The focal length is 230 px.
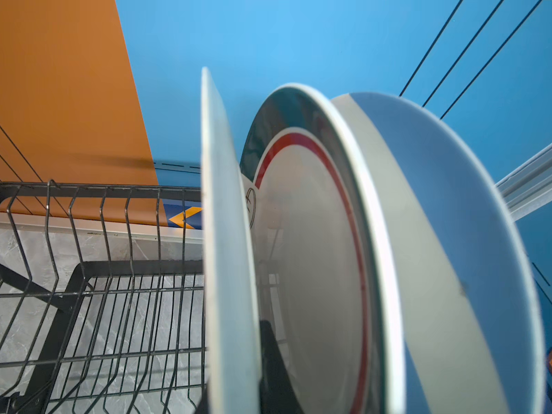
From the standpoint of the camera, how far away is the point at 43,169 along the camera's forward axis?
34.1 centimetres

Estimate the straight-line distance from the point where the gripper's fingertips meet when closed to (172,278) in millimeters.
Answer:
363

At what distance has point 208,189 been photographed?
70 mm

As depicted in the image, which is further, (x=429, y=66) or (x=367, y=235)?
(x=429, y=66)

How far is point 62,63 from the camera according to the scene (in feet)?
0.756

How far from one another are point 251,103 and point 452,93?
0.245 m

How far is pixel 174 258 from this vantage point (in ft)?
1.405

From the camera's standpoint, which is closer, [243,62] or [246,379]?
[246,379]

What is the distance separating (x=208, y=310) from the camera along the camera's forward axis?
6.1 centimetres

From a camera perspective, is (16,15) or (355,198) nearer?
(355,198)

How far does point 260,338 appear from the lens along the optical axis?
3.21 inches

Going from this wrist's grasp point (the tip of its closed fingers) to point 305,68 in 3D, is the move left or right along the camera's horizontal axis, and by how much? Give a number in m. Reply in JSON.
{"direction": "right", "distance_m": 0.044}

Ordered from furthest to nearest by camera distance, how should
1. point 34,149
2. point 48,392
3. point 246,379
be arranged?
point 34,149 → point 48,392 → point 246,379

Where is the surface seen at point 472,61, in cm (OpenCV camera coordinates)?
(21.4, -15.0, 28.0)

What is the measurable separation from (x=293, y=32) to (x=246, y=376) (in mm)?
273

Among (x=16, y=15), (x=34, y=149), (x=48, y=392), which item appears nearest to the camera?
(x=16, y=15)

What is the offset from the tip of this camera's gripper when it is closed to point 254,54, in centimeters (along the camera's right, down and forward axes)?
(-1.1, -20.3, 15.2)

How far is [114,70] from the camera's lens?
243 millimetres

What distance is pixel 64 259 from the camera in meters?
0.374

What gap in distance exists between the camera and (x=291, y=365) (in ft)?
0.428

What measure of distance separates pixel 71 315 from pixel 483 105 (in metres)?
0.610

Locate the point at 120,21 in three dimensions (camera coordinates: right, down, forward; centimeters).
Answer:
(-15.5, -17.3, 20.9)

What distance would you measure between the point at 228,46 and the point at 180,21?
5.1 cm

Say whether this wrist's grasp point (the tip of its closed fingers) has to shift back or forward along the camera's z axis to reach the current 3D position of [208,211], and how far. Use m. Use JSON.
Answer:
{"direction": "back", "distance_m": 0.027}

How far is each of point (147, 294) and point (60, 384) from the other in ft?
0.475

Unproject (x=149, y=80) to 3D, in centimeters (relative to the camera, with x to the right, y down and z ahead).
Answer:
(-15.0, -14.0, 25.5)

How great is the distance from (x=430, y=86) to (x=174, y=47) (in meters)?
0.298
